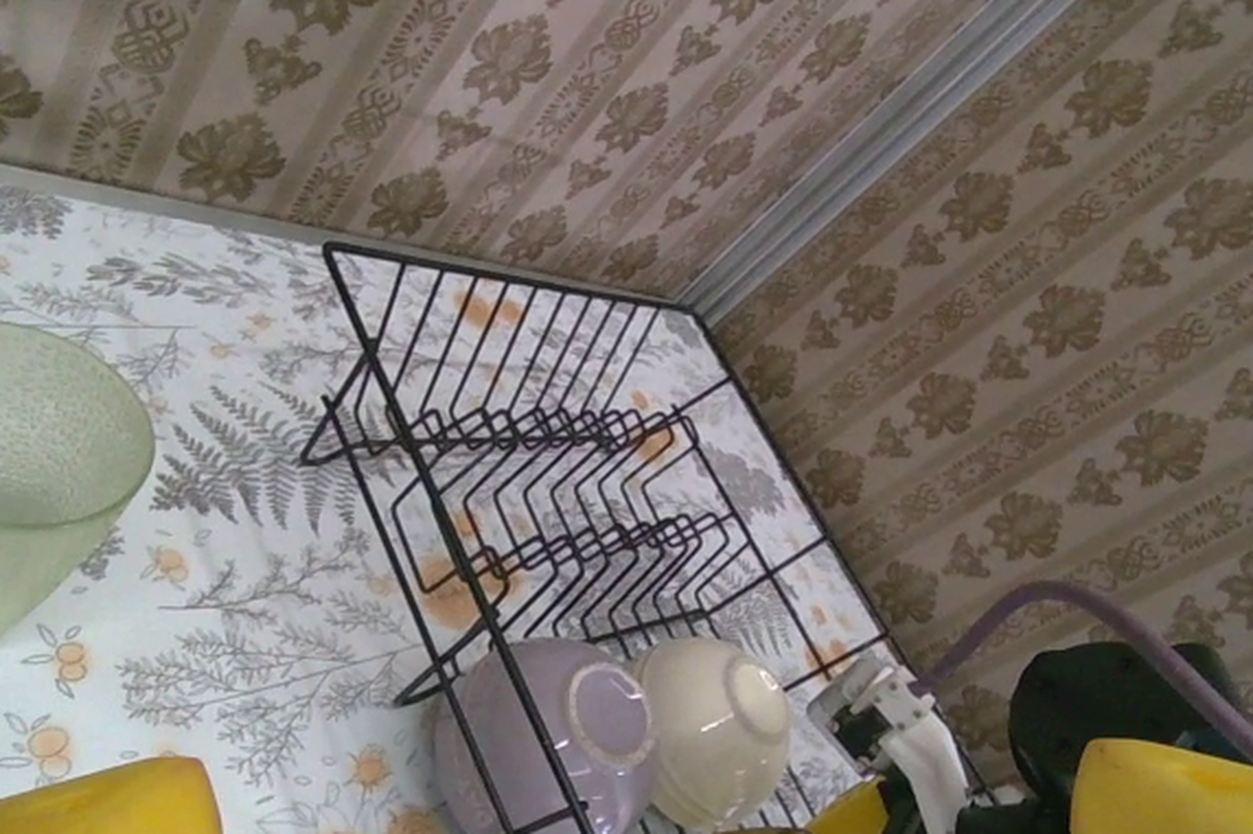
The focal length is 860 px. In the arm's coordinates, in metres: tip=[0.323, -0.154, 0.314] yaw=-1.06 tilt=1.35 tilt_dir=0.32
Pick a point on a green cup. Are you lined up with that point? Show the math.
Green cup: at (14, 478)
Where the gripper would land if lowered vertically: below the picture
Offset right in the picture ≈ -0.102 m
Offset up in the picture ≈ 0.202 m
Picture right, in the arm's axes = (cos(yaw), sin(yaw)) = (cos(-1.06), sin(-1.06)) = (0.489, -0.872)
Picture up, in the arm's axes = (-sin(yaw), cos(yaw)) = (0.872, 0.489)
Move = offset right × picture right + offset up × picture up = -0.102 × (0.489, -0.872) + 0.202 × (0.872, 0.489) = (0.126, 0.188) m
New position = tip + move = (0.323, -0.154) + (0.126, 0.188) = (0.449, 0.034) m
Distance to move = √(0.126² + 0.188²) = 0.226 m
Lined up (within 0.02 m)? 0.226 ≥ 0.02, so no
